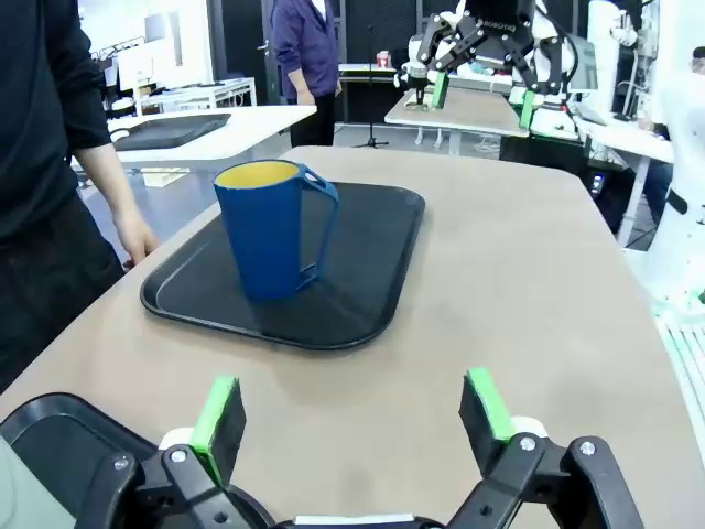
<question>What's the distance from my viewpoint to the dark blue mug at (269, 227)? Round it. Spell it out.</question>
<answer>Thirty-four centimetres</answer>
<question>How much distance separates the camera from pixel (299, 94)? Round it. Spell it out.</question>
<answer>One hundred seventy-six centimetres</answer>
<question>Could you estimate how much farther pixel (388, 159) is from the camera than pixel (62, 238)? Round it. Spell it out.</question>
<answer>Thirty-seven centimetres</answer>
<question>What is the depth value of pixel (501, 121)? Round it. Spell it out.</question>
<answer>One hundred sixty-one centimetres</answer>
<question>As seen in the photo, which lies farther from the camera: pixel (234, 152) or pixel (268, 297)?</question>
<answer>Pixel (234, 152)</answer>
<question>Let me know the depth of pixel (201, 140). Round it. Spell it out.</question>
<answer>Ninety-nine centimetres</answer>
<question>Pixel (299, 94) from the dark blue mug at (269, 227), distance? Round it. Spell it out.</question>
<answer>One hundred sixty-five centimetres</answer>
